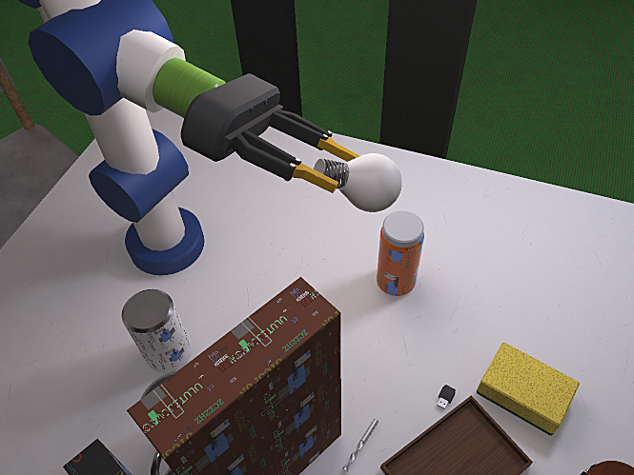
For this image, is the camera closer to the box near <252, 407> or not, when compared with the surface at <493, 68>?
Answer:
yes
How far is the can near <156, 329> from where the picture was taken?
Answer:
The can near <156, 329> lies at roughly 75.6cm from the camera.
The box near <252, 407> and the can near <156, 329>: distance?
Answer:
The vector from the box near <252, 407> to the can near <156, 329> has a length of 27.9cm.
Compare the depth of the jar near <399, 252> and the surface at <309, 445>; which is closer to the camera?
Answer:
Between the jar near <399, 252> and the surface at <309, 445>, the one more in the foreground is the surface at <309, 445>.
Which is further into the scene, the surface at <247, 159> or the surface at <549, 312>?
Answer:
Of the surface at <247, 159> and the surface at <549, 312>, the camera is farther from the surface at <549, 312>.
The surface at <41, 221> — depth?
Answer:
The surface at <41, 221> is at a depth of 102.9cm.
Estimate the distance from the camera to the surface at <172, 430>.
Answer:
The camera sees the surface at <172, 430> at a depth of 47.2cm.
